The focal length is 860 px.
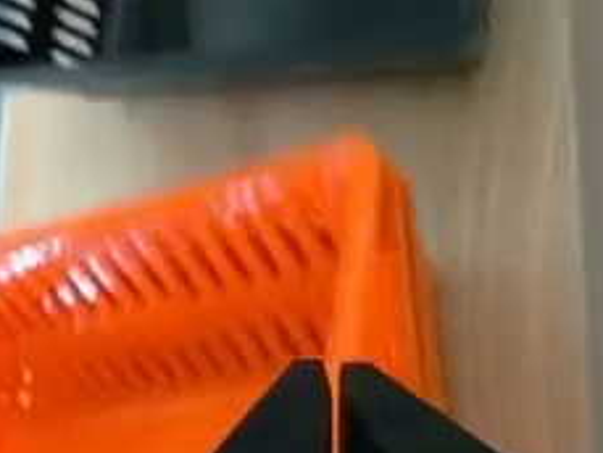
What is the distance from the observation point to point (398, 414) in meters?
0.087

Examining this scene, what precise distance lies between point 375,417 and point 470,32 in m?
0.134

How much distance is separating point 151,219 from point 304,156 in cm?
3.9

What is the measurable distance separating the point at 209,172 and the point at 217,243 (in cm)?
7.8

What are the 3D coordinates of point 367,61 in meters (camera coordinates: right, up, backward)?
(0.016, 0.041, -0.213)

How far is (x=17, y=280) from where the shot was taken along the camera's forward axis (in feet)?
0.703

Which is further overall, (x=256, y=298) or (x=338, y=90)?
(x=338, y=90)

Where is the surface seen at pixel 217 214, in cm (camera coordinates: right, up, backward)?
(-1.9, 0.3, -18.7)

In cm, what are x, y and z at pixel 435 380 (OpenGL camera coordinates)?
(3.1, -3.7, -20.4)

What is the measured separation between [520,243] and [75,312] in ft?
0.377

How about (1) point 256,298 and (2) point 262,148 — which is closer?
(1) point 256,298

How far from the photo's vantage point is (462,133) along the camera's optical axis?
0.748ft

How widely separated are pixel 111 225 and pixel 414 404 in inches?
4.75

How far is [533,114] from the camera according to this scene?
22.1cm

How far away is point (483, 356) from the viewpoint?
0.217 metres

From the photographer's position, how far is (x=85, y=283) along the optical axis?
0.210 m

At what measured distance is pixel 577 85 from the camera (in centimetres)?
26.1

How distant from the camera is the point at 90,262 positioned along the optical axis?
0.204 meters

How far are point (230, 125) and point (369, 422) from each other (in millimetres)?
189

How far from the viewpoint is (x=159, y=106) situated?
278 millimetres
